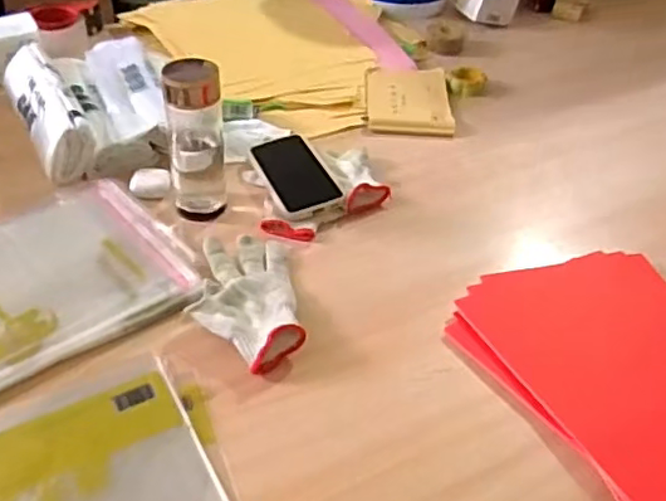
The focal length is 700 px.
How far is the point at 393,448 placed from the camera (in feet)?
2.062

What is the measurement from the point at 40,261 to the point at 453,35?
843mm

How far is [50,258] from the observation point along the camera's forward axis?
0.775 m

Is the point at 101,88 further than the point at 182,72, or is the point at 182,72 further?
the point at 101,88

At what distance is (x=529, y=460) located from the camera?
2.051 ft

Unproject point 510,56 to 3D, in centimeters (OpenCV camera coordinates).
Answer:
(31.9, -34.9, 125.4)

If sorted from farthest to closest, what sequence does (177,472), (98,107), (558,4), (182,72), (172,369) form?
(558,4), (98,107), (182,72), (172,369), (177,472)

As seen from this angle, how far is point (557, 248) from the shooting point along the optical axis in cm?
85.1

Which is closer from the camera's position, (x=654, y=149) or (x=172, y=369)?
(x=172, y=369)

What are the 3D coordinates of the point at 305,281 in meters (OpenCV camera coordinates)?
(-0.030, 0.033, 0.770)

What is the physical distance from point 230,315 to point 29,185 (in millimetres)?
367

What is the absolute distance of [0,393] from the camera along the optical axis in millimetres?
641

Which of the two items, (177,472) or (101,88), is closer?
(177,472)

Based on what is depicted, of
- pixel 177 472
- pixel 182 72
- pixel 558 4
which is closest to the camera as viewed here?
pixel 177 472

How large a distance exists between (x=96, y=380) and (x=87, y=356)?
1.23 inches

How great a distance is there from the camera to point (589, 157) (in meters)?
1.020

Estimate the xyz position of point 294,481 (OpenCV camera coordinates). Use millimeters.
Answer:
(-32, 191, 594)

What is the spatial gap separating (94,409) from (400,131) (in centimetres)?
59.9

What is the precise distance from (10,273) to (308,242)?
330 mm

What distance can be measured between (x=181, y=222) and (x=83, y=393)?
268 mm

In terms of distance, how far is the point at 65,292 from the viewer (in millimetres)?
736

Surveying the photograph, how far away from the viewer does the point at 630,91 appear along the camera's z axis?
118.7 cm

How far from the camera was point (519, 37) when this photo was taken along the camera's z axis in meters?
1.327
